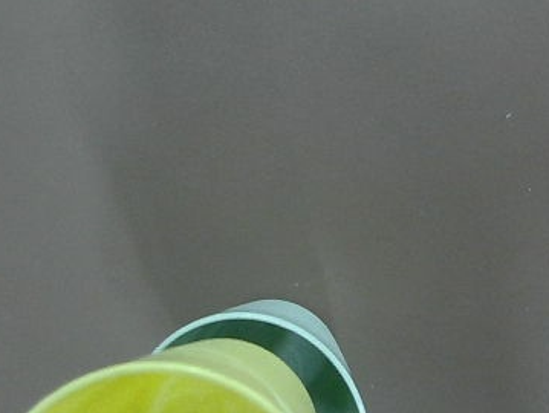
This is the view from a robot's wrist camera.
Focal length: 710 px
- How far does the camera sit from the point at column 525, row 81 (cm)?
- 29.4 cm
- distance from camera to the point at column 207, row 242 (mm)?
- 312 mm
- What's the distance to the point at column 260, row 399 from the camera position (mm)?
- 164 mm
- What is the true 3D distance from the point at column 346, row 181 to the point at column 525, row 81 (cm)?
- 8.6 cm
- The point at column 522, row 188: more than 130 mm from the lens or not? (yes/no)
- yes
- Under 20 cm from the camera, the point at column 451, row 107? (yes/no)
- no
